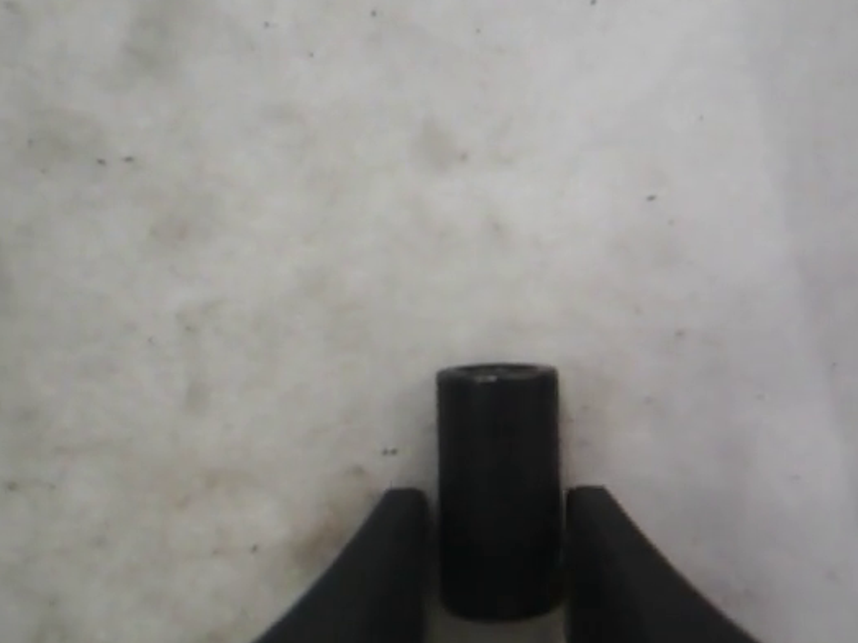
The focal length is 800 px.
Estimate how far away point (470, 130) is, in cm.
12.3
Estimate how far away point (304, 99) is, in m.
0.120
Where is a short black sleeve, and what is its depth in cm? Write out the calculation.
Location: (497, 476)
Edges: (438, 493), (562, 491)
Size in the image = √((562 − 438)² + (493 − 491)²) = 124 px
Physical size ≈ 1.8 cm
Distance = focal length × physical size / size in the image = 800 × 1.8 / 124 = 11.6 cm
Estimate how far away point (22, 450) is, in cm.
11.6
